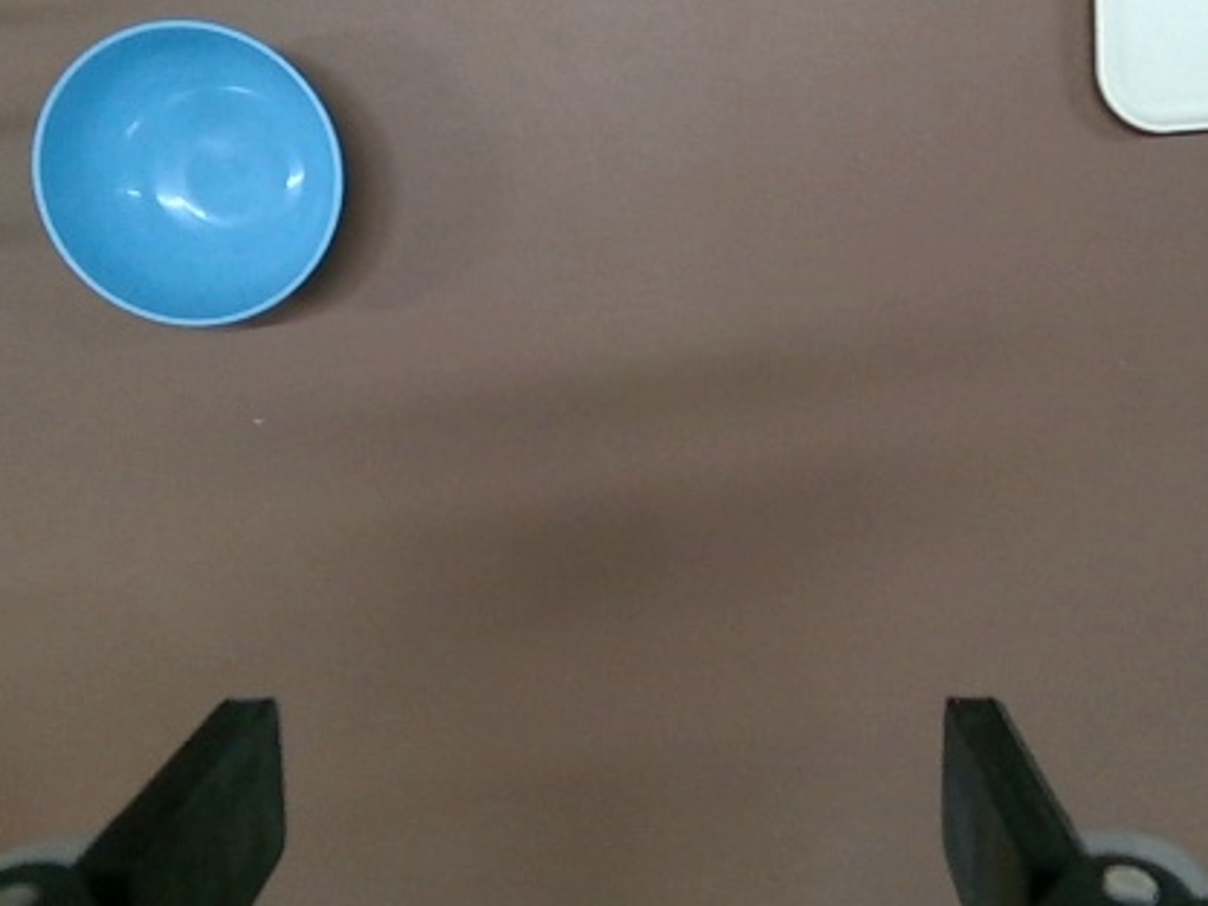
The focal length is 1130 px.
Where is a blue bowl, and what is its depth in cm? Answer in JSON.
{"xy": [186, 149], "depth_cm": 53.4}
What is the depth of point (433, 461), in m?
0.570
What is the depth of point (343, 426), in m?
0.566
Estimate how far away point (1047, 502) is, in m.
0.587
